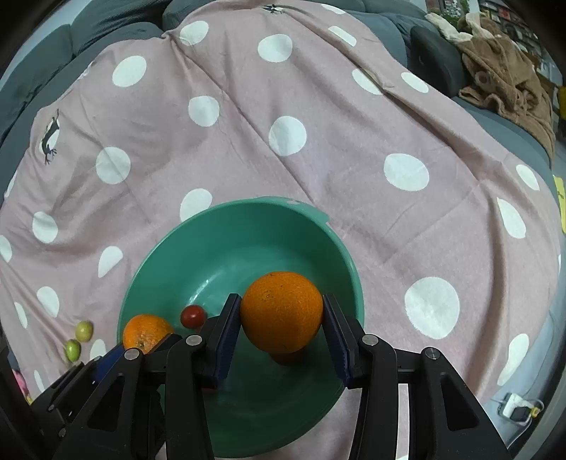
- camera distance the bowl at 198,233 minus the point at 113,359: 4.2 inches
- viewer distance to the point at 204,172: 14.2 inches
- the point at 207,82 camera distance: 12.5 inches
